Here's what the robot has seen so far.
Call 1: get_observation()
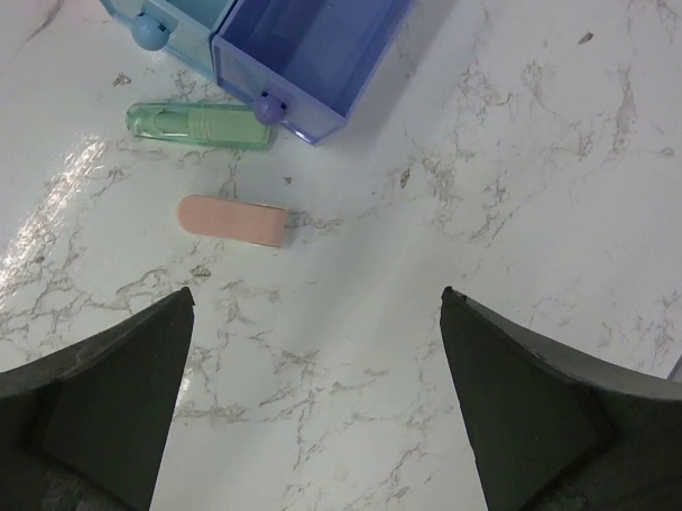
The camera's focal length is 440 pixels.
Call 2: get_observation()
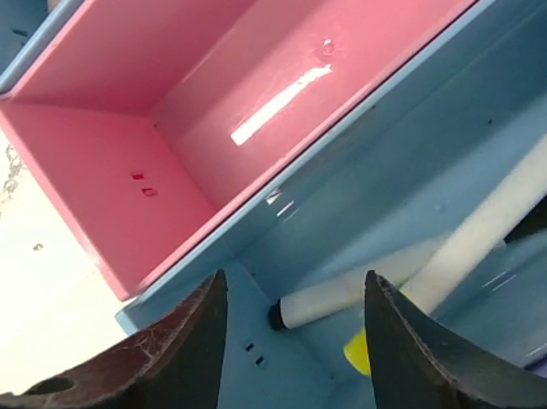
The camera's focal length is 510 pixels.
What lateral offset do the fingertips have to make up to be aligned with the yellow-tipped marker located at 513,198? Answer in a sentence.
The sideways correction needed to align the end effector with the yellow-tipped marker located at 513,198 is 7.2 cm to the right.
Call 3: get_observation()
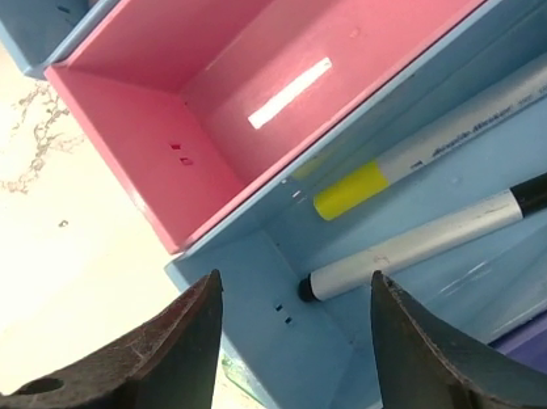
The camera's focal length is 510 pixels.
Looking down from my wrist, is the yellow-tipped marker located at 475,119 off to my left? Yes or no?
no
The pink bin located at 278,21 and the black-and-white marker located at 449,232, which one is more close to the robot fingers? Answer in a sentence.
Comparing distances from the fingertips to the pink bin located at 278,21 and to the black-and-white marker located at 449,232, the shorter one belongs to the black-and-white marker.
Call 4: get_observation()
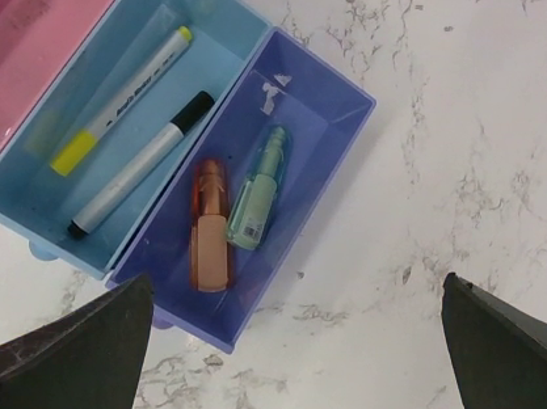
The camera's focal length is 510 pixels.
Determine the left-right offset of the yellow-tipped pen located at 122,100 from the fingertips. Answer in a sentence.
The left/right displacement of the yellow-tipped pen located at 122,100 relative to the tool tip is 10.9 cm to the left.
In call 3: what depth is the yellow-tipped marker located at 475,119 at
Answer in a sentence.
In camera coordinates, the yellow-tipped marker located at 475,119 has a depth of 19.5 cm.
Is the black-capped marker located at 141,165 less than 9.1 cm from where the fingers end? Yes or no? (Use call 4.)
no
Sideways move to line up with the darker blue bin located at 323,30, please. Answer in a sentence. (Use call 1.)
Taken left-right from the claw, the darker blue bin located at 323,30 is located 0.5 cm to the right.
